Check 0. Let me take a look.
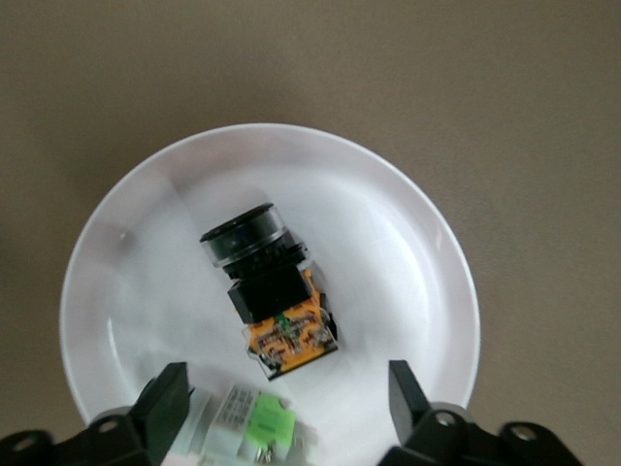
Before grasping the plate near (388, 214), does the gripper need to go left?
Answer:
No.
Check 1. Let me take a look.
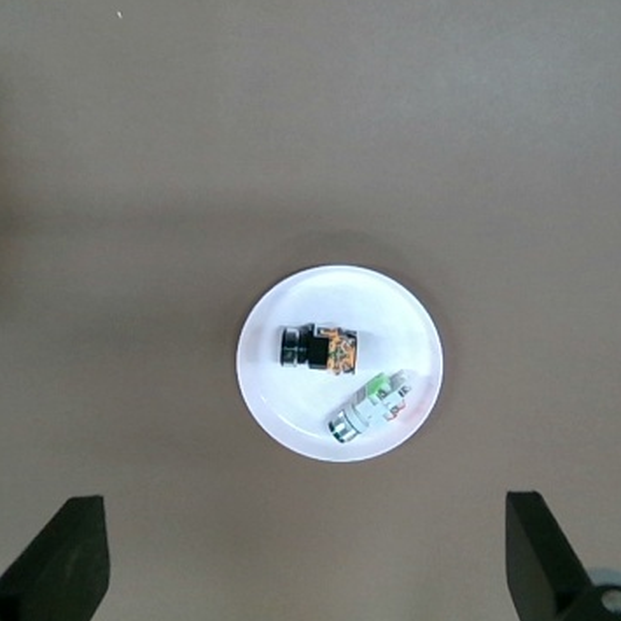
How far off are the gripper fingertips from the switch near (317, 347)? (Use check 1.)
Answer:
It's 17 in.
